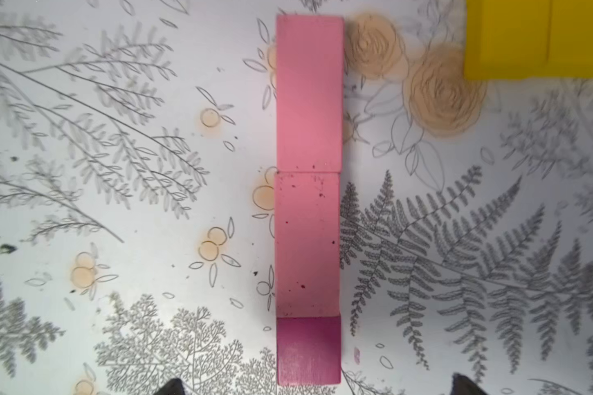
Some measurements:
Operator: Should the matte pink brick located at x=307, y=194 go down or up in the frame in order to reach the pink block located at x=309, y=37?
A: down
B: up
Robot: B: up
Operator: If the gripper travels 8 centimeters the way it's pointing, do its fingertips stop short of the point level with the matte pink brick located at x=307, y=194?
A: No
B: Yes
Robot: A: No
